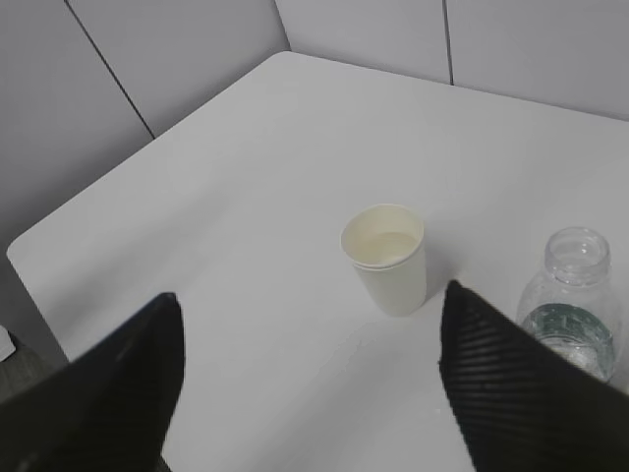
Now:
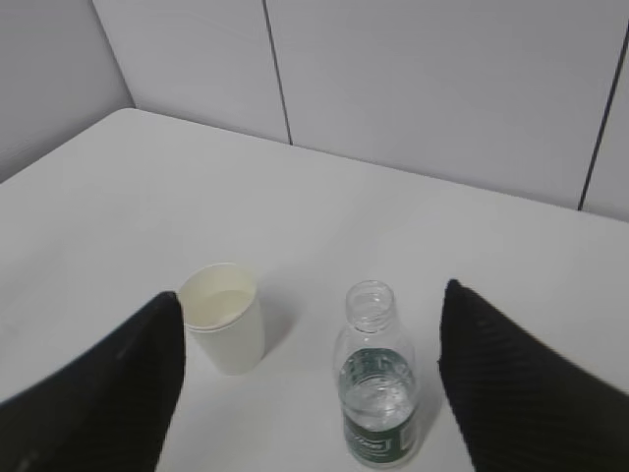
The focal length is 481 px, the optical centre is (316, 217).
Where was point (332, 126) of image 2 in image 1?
[504, 61]
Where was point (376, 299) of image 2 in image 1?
[583, 250]
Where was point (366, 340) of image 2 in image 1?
[564, 292]
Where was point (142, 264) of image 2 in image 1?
[303, 203]
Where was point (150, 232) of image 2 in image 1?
[309, 173]
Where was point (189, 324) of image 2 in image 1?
[355, 260]
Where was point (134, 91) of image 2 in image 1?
[291, 35]
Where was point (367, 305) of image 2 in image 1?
[572, 254]
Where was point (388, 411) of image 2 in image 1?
hidden
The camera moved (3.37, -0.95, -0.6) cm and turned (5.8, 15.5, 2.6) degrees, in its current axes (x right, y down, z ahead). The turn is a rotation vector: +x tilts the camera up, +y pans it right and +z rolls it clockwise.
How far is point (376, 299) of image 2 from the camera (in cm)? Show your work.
In image 1: (583, 250)
Lens distortion: small
With the camera's turn undone = (583, 250) rotated by (-5.8, -15.5, -2.6) degrees = (436, 285)
Shift in x = 436 - 376 = 60 px
Pixels from centre = 436 - 316 = 120 px
Depth = (focal length · move right - pixels from centre · move ahead) / shift = (481 · 3.37 - 120 · (-0.6)) / 60 = (1620.97 - (-72)) / 60 = 1692.97 / 60 = 28.2 cm
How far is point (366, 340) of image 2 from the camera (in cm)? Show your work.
In image 1: (564, 292)
Lens distortion: small
With the camera's turn undone = (564, 292) rotated by (-5.8, -15.5, -2.6) degrees = (423, 326)
Shift in x = 423 - 366 = 57 px
Pixels from centre = 423 - 316 = 107 px
Depth = (focal length · move right - pixels from centre · move ahead) / shift = (481 · 3.37 - 107 · (-0.6)) / 57 = (1620.97 - (-64.2)) / 57 = 1685.17 / 57 = 29.6 cm
